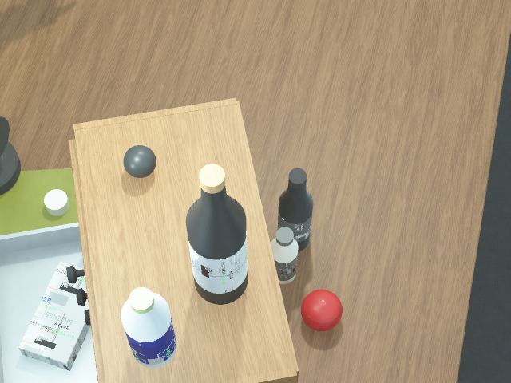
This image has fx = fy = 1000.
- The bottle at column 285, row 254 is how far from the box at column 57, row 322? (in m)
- About 0.41m.
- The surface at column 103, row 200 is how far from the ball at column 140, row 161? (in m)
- About 0.08m.
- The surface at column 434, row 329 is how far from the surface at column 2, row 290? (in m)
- About 0.77m.
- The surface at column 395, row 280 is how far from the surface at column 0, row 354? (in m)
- About 0.71m.
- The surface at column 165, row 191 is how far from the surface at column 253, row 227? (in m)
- About 0.14m.
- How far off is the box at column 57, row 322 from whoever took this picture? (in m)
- About 1.70m.
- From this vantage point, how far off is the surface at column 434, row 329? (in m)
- About 1.75m.
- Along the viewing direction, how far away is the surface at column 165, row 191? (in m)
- About 1.48m.
